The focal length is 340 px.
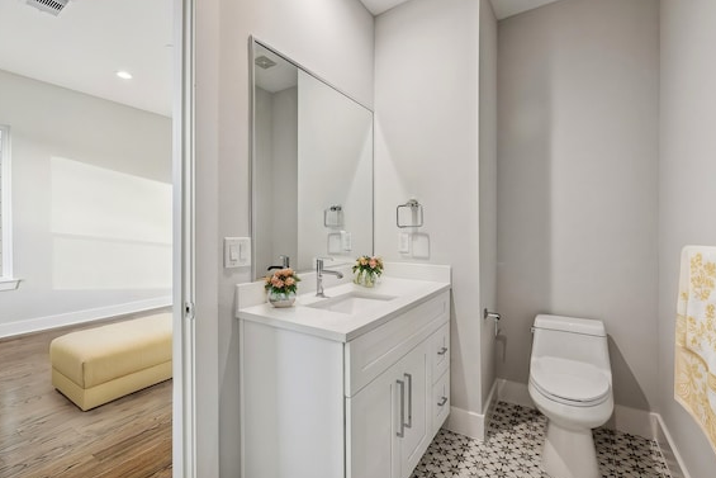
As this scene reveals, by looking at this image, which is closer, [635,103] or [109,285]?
[635,103]

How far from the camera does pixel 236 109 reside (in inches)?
55.0

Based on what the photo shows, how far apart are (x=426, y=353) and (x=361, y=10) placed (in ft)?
7.09

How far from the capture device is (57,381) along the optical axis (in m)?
2.41

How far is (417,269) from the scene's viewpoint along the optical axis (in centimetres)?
216

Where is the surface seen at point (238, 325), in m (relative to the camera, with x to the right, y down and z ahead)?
(-0.49, 0.36, 1.40)

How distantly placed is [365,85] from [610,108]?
1.54 meters

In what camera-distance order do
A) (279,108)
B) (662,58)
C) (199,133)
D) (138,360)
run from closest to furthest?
(199,133) → (279,108) → (662,58) → (138,360)

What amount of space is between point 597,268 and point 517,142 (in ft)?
3.19

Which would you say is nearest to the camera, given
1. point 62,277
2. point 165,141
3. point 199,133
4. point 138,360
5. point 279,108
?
point 199,133

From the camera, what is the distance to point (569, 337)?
6.84 feet

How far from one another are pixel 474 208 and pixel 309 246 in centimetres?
97

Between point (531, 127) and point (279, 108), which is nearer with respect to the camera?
point (279, 108)

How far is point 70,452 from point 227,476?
111cm

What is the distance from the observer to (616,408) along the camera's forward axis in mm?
2115

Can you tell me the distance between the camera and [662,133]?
6.37 feet

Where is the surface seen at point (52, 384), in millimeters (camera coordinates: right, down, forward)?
(-2266, 1081, 2511)

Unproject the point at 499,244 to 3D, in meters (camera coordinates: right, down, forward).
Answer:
(1.03, 0.04, 2.46)

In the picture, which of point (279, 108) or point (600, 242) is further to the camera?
point (600, 242)

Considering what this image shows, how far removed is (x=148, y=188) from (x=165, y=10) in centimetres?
292

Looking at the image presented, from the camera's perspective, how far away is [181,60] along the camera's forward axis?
1.22 meters

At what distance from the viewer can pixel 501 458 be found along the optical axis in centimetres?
181

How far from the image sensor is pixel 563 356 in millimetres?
2081
